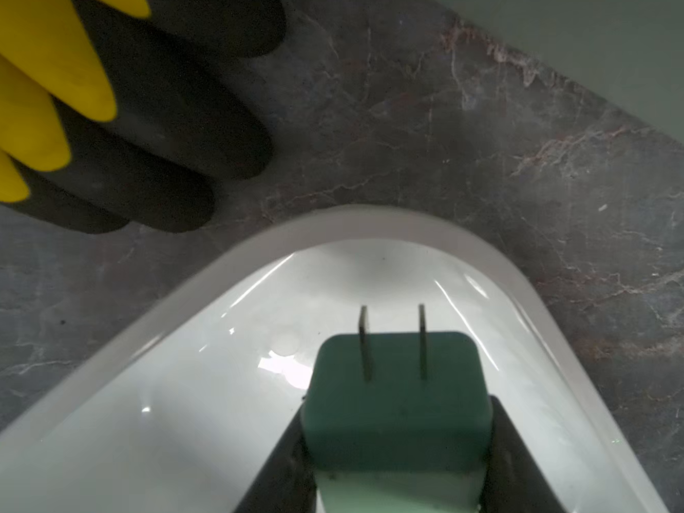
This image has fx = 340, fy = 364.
Could you estimate how far the point at [498, 43] is from the camera? -> roughly 11.4 centimetres
depth of the point at [600, 332] -> roughly 15.0 centimetres
How much farther into the scene does the point at [537, 232] lie than the point at [21, 33]? -> roughly 4.2 centimetres
The point at [537, 232] from the point at [635, 143], distance? -> roughly 5.3 centimetres
How far off is the point at [635, 143] from whoever took this picture? -> roughly 12.4 centimetres
Report the depth value at the point at [362, 143]. -> roughly 12.5 centimetres
